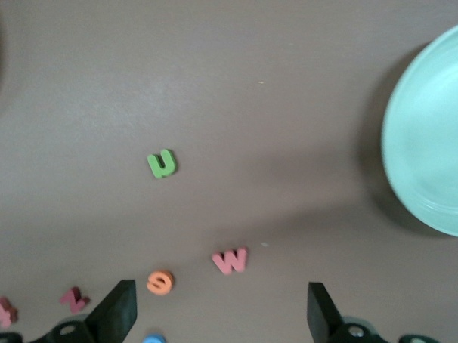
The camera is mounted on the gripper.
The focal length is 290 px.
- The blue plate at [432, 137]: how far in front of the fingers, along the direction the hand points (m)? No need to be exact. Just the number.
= 0.13
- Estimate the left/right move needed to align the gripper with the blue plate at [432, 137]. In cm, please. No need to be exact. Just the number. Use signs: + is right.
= 19
